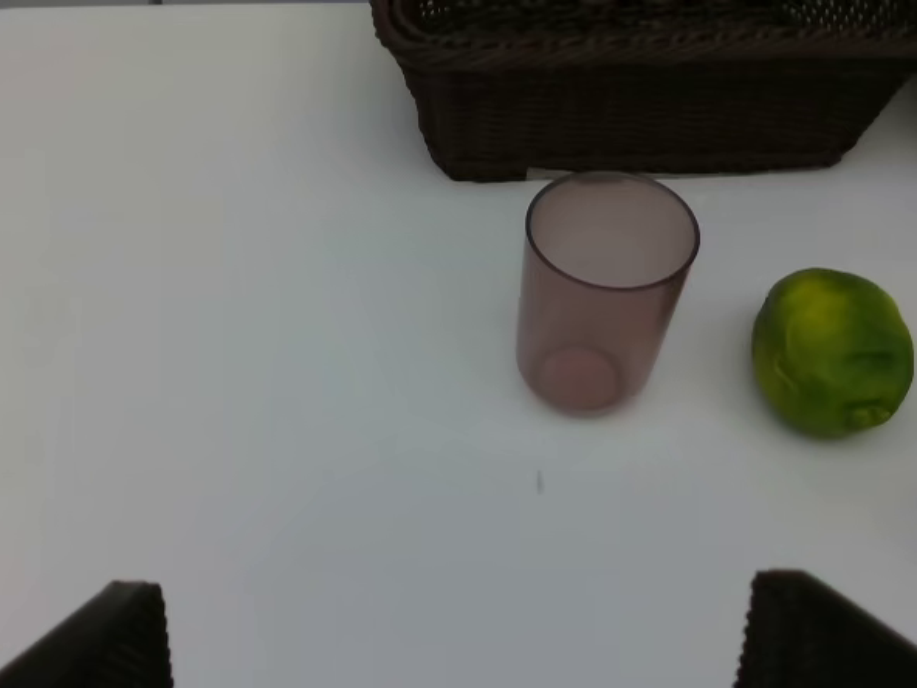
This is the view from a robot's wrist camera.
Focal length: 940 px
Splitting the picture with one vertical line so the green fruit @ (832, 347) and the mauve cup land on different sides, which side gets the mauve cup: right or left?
left
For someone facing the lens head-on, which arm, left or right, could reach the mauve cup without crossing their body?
left
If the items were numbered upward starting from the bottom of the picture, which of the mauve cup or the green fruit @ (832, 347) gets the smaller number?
the green fruit
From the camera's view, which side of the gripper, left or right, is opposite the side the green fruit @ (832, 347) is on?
left
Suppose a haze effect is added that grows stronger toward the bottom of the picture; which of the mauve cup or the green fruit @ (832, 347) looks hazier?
the green fruit
